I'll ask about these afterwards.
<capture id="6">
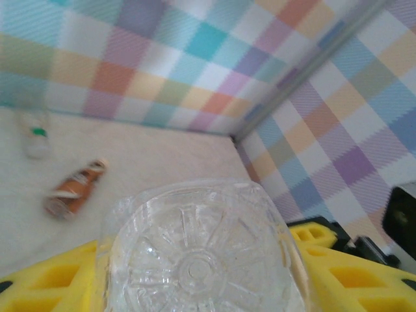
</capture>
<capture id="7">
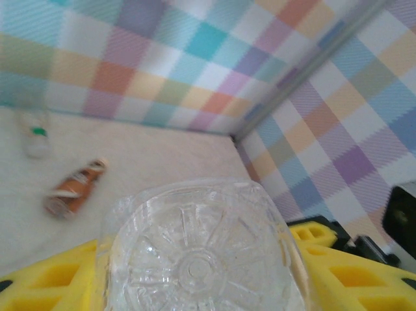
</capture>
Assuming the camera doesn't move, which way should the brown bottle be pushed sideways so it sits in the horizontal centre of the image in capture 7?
right
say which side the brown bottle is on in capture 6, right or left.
left
